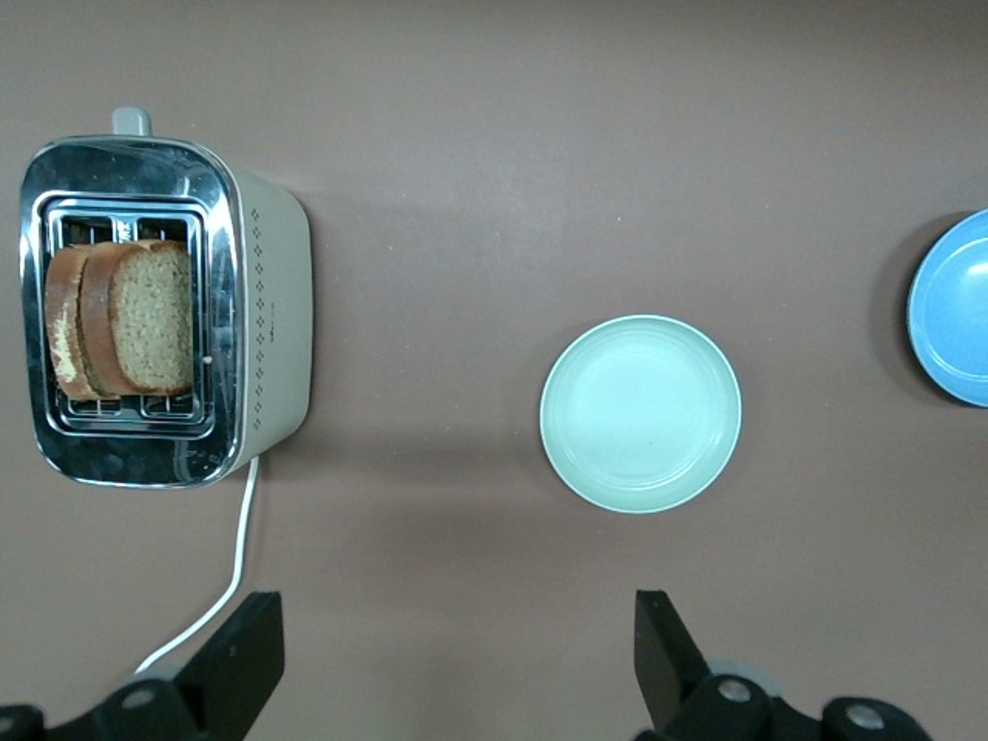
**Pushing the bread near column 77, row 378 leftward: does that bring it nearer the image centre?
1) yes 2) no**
2

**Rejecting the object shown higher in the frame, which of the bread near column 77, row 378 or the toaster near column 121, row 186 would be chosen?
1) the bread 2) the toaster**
1

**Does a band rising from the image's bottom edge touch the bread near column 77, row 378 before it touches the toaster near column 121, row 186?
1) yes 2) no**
1

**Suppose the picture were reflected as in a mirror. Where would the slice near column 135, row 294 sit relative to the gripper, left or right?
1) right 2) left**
1

